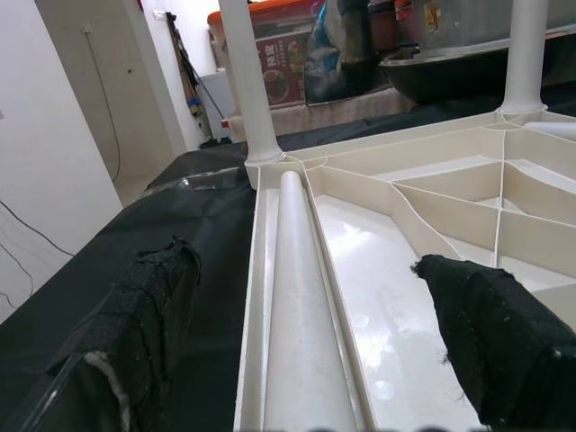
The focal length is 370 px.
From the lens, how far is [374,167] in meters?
0.417

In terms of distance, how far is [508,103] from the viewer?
0.448m

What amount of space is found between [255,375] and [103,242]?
0.305 m

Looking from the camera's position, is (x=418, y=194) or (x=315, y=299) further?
(x=418, y=194)

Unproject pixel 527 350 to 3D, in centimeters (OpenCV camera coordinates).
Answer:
(4.1, 2.3, 6.3)

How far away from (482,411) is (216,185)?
45.4 cm

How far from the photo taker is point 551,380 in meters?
0.060

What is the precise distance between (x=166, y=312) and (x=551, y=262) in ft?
0.739

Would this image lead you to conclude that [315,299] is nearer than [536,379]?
No

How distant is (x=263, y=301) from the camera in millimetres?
226

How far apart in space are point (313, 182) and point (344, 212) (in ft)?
0.214

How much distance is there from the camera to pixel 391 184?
30.8 cm

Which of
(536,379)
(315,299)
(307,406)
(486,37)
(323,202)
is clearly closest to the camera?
(536,379)

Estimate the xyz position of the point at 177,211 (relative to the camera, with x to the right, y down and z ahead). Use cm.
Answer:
(-13.6, -0.5, 44.7)

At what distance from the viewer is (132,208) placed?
1.594 ft

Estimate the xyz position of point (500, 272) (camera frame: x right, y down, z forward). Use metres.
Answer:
(0.044, 0.012, 0.076)

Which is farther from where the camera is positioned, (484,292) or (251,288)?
(251,288)

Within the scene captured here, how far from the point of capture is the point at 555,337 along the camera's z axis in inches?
2.38

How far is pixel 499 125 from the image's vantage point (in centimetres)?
41.3

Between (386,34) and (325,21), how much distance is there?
0.185 m

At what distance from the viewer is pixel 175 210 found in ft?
1.470

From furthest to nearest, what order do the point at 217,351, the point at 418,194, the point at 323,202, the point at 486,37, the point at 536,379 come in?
the point at 486,37 → the point at 323,202 → the point at 418,194 → the point at 217,351 → the point at 536,379

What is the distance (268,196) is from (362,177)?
0.362 feet
